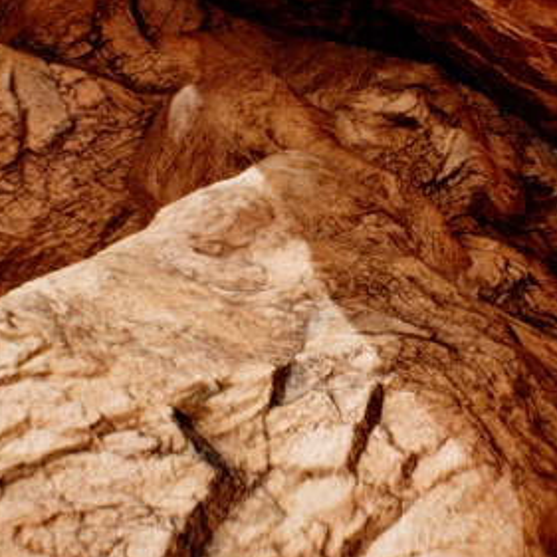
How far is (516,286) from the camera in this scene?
10735mm

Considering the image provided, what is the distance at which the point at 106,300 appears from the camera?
8191 millimetres

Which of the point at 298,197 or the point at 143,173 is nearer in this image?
the point at 298,197

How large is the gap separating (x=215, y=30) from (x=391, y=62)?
5.55m

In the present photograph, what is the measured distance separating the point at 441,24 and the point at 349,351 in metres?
9.81

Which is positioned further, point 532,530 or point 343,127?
point 343,127

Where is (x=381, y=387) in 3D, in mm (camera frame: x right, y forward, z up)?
(1078, 6406, -1084)

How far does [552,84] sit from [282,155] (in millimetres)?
5994

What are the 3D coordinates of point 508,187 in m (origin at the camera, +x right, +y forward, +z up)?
(5.21, 13.51, 2.07)

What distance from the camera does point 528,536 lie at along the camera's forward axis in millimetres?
5350

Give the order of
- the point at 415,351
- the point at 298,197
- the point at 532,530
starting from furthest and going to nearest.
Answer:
the point at 298,197, the point at 415,351, the point at 532,530

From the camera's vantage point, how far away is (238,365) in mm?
7213

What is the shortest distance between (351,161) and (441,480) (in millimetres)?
7525

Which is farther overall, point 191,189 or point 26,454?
point 191,189

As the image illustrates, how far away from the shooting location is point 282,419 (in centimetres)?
640

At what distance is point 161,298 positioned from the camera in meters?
8.23

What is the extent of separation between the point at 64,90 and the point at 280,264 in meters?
9.17

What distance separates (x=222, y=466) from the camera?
247 inches

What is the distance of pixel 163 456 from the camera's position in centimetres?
644

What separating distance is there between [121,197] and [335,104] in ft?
17.4

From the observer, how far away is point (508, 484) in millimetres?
5559

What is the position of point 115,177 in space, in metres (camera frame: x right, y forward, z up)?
(-3.58, 15.49, 2.40)

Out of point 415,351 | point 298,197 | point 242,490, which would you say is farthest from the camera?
point 298,197
